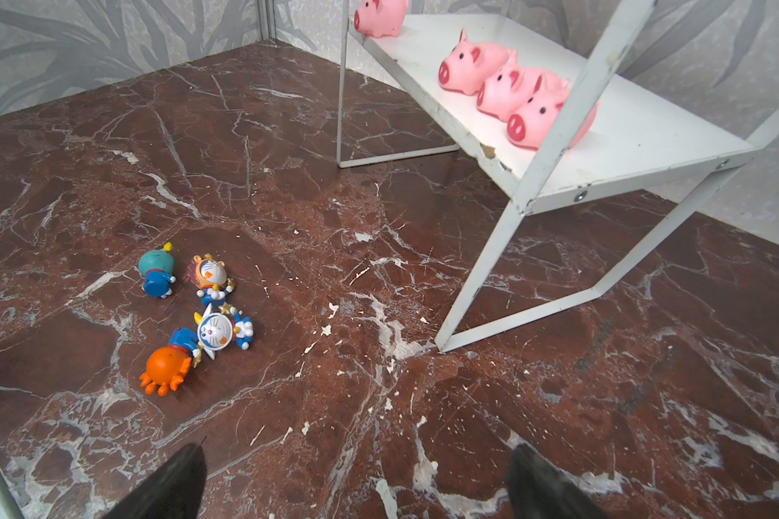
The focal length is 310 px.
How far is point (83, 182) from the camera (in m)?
0.390
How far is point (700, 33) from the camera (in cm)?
39.6
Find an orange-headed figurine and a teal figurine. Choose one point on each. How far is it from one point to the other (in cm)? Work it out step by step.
Orange-headed figurine: at (170, 361), depth ≈ 23.7 cm
Teal figurine: at (157, 262), depth ≈ 29.3 cm
Gap in the image plane ≈ 8.5 cm
Depth gap = 29.3 − 23.7 = 5.6 cm
Total distance = √(gap in the image plane² + depth gap²) = √(8.5² + 5.6²) = 10.2 cm
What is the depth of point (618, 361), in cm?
29.6
